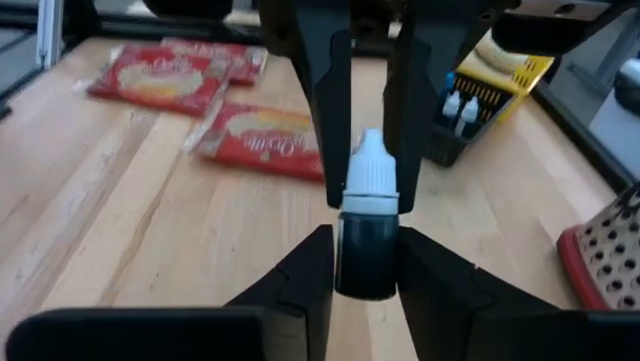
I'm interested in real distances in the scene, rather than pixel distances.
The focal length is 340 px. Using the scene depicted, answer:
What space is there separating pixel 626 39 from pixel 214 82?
10.730 ft

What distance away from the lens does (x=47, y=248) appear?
277 mm

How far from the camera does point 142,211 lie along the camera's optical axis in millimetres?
311

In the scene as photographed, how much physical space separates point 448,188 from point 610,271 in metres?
0.151

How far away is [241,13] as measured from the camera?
0.676 m

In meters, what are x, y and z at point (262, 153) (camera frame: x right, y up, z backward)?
(-0.060, 0.028, -0.355)

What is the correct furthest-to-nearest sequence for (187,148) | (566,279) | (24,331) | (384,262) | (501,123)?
(501,123) > (187,148) > (566,279) > (384,262) > (24,331)

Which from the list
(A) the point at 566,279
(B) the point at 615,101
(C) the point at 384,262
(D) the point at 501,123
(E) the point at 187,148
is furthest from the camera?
(B) the point at 615,101

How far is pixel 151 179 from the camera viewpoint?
341 millimetres

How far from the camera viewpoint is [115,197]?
32.1 centimetres

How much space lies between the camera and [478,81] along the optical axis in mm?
445

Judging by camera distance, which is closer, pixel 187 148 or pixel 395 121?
pixel 395 121

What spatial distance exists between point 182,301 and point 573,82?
328.1cm

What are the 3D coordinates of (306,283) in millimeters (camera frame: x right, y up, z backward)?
(-3, -20, -67)

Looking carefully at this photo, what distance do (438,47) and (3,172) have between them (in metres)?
0.417

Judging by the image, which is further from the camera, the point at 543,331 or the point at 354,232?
the point at 354,232

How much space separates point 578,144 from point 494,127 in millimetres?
105

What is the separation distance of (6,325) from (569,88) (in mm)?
3231

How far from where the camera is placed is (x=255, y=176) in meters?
0.354

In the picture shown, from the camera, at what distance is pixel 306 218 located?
0.317 metres

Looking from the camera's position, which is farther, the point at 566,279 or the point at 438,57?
the point at 566,279

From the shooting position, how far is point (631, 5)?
0.384 ft

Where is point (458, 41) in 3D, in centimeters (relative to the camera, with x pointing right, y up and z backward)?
(4.2, 4.2, -10.0)
